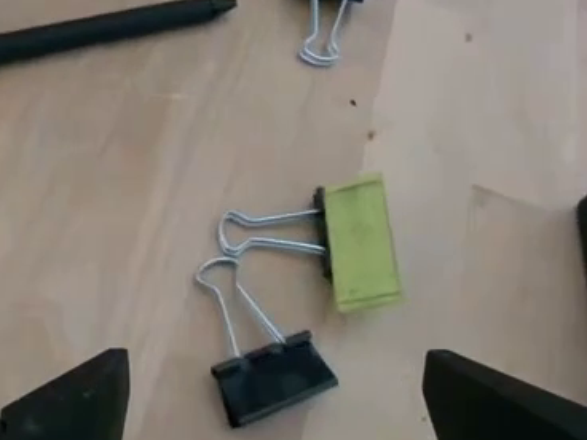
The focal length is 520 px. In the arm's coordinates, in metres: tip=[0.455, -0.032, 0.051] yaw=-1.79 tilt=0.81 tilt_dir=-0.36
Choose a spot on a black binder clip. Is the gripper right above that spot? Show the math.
Black binder clip: at (271, 380)
Spot straight below the gripper: (238, 411)
Gap right in the image ≈ 0.010 m
Gap up in the image ≈ 0.009 m
Image right, in the arm's axes = (cos(yaw), sin(yaw)) = (cos(-1.79), sin(-1.79)) = (-0.217, -0.976)
Image up, in the arm's axes = (-sin(yaw), cos(yaw)) = (0.976, -0.217)
Move = gap right * image right + gap up * image up = 0.010 * (-0.217, -0.976) + 0.009 * (0.976, -0.217) = (0.007, -0.012) m
Goal = tip + move = (0.455, -0.032) + (0.007, -0.012) = (0.462, -0.044) m
Distance to move = sqrt(0.007^2 + (-0.012)^2) = 0.014 m
Lined up (within 0.02 m)? 0.014 < 0.02, so yes
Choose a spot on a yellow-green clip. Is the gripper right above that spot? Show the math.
Yellow-green clip: at (364, 241)
Spot straight below the gripper: (238, 411)
Gap right in the image ≈ 0.039 m
Gap up in the image ≈ 0.053 m
Image right, in the arm's axes = (cos(yaw), sin(yaw)) = (cos(-1.79), sin(-1.79)) = (-0.217, -0.976)
Image up, in the arm's axes = (-sin(yaw), cos(yaw)) = (0.976, -0.217)
Move = gap right * image right + gap up * image up = 0.039 * (-0.217, -0.976) + 0.053 * (0.976, -0.217) = (0.043, -0.050) m
Goal = tip + move = (0.455, -0.032) + (0.043, -0.050) = (0.498, -0.082) m
Distance to move = sqrt(0.043^2 + (-0.050)^2) = 0.066 m
Lined up (within 0.02 m)? 0.066 >= 0.02, so no
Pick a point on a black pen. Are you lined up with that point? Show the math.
Black pen: at (40, 39)
Spot straight below the gripper: (238, 411)
Gap right in the image ≈ -0.075 m
Gap up in the image ≈ 0.133 m
Image right, in the arm's axes = (cos(yaw), sin(yaw)) = (cos(-1.79), sin(-1.79)) = (-0.217, -0.976)
Image up, in the arm's axes = (-sin(yaw), cos(yaw)) = (0.976, -0.217)
Move = gap right * image right + gap up * image up = -0.075 * (-0.217, -0.976) + 0.133 * (0.976, -0.217) = (0.146, 0.044) m
Goal = tip + move = (0.455, -0.032) + (0.146, 0.044) = (0.601, 0.012) m
Distance to move = sqrt(0.146^2 + 0.044^2) = 0.152 m
Lined up (within 0.02 m)? 0.152 >= 0.02, so no
